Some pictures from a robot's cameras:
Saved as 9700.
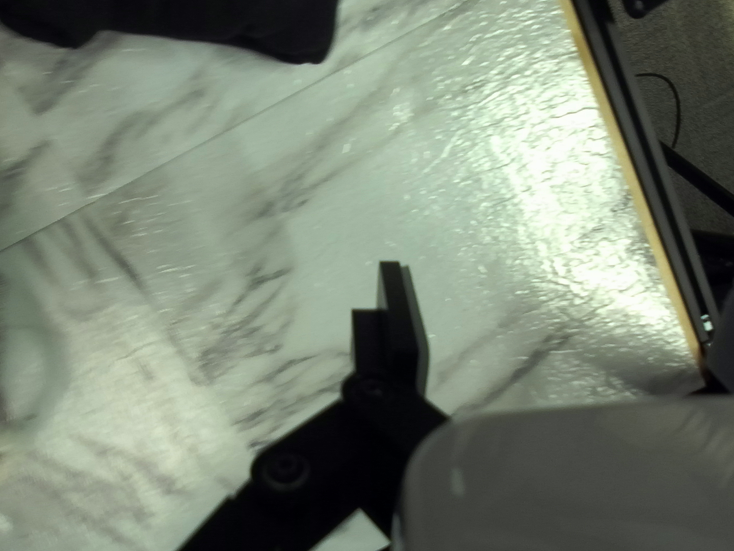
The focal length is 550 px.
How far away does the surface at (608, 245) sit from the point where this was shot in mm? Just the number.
380
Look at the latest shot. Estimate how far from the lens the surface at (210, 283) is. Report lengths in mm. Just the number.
345
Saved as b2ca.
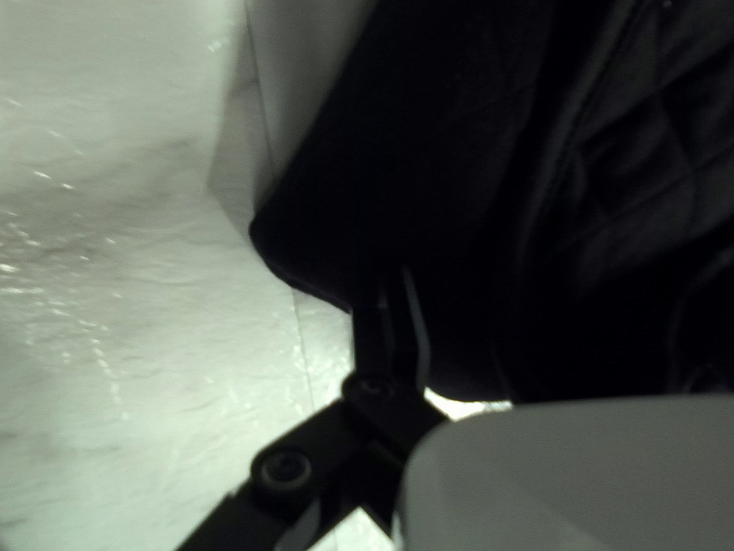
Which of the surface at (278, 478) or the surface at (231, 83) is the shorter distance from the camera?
surface at (278, 478)
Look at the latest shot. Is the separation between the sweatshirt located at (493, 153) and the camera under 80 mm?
no
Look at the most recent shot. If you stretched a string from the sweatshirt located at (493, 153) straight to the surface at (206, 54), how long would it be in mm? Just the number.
93
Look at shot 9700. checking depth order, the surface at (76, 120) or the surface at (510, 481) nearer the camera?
surface at (510, 481)
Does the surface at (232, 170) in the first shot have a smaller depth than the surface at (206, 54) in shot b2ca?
no
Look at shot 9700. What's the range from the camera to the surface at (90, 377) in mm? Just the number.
344
